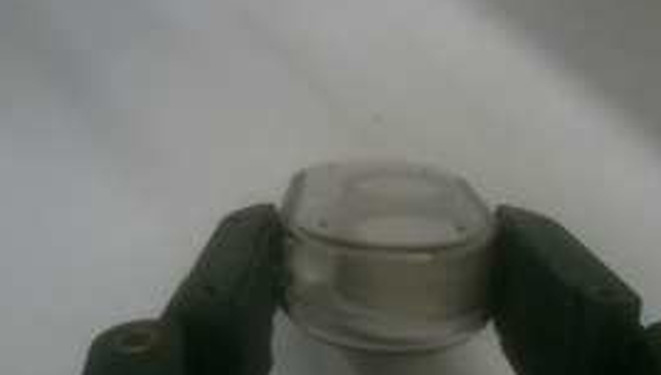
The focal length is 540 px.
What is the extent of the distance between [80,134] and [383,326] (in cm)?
12.0

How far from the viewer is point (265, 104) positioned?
160 millimetres

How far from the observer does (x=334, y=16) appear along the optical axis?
0.174 metres

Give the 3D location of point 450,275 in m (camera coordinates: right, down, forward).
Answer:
(0.017, 0.013, 0.077)

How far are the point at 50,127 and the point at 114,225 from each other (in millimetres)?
40

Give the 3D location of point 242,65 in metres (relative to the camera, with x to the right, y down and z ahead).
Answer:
(-0.027, -0.037, 0.167)

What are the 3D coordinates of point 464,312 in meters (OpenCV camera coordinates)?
(0.020, 0.019, 0.079)

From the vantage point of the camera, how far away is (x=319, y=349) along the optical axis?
129 mm

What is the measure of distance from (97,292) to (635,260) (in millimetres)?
139

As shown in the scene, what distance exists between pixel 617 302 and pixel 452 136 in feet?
0.306

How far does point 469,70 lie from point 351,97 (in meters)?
0.037

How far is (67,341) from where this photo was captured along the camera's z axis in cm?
13.1

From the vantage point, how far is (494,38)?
0.169 metres

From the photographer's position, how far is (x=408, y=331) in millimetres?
75

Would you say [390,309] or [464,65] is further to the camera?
[464,65]

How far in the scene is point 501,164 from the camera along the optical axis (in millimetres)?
149

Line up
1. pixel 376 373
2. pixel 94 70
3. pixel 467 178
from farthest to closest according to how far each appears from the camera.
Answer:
pixel 94 70 > pixel 467 178 > pixel 376 373

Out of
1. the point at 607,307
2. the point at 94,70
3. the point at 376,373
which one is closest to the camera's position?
the point at 607,307

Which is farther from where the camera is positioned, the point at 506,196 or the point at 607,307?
the point at 506,196

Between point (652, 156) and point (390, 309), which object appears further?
point (652, 156)

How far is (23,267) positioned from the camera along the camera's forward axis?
14.0cm

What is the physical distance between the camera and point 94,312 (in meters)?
0.134

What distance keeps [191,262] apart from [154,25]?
0.271 feet
